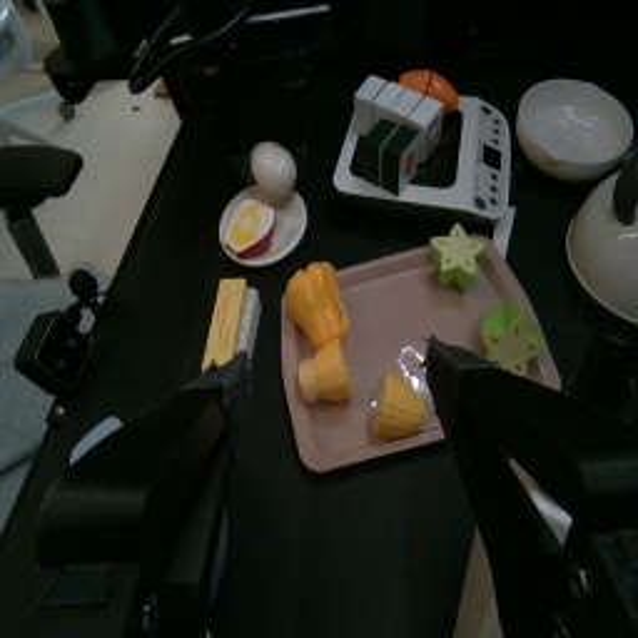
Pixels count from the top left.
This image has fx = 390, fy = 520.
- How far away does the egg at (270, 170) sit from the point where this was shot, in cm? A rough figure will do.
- roughly 44 centimeters
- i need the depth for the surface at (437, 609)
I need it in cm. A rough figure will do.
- roughly 28 centimeters
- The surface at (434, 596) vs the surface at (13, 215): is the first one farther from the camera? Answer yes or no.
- no
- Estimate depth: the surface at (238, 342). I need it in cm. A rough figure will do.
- roughly 39 centimeters
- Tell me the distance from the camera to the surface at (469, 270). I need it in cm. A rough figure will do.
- roughly 40 centimeters
